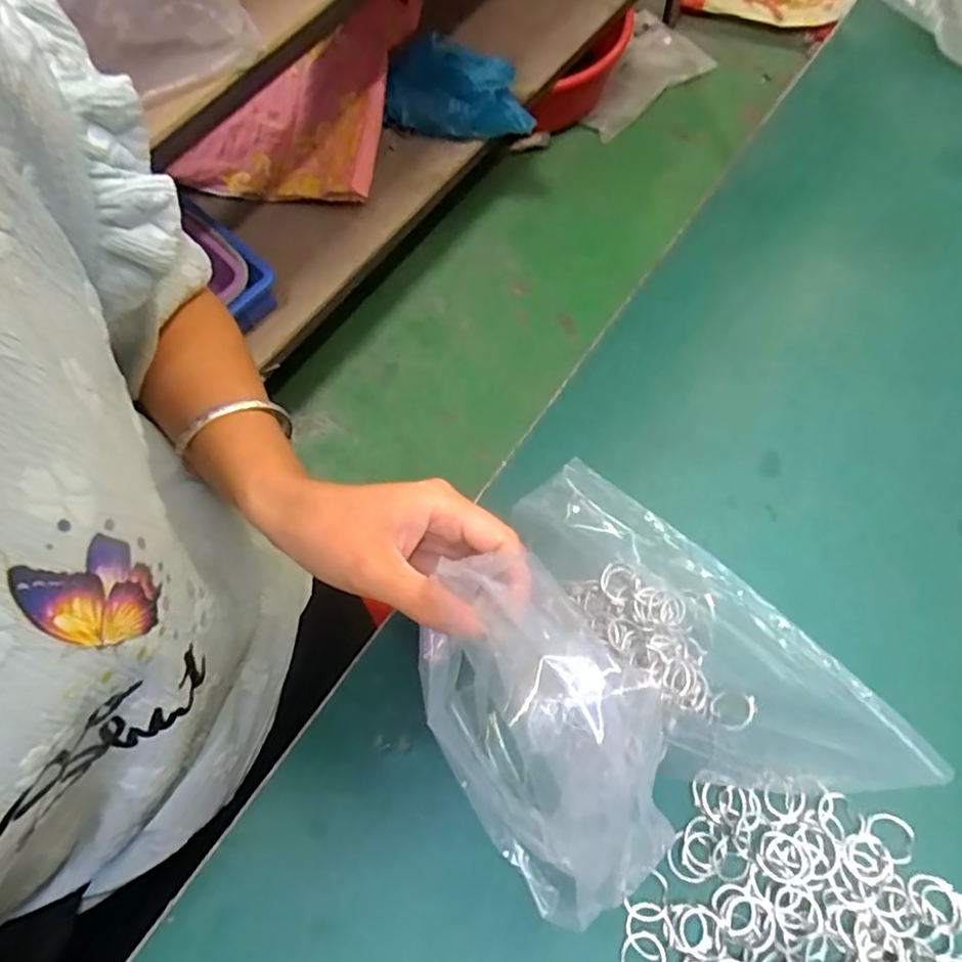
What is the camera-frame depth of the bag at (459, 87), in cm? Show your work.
Edge pixels: (384, 117), (534, 118)
Real size across the line of sight ≈ 26.9 cm
Size in pixels = √((534 − 384)² + (118 − 117)²) = 150 px
Focal length ≈ 620 px
Depth = focal length × real size ÷ size in pixels = 620 × 26.9 ÷ 150 = 111.2 cm
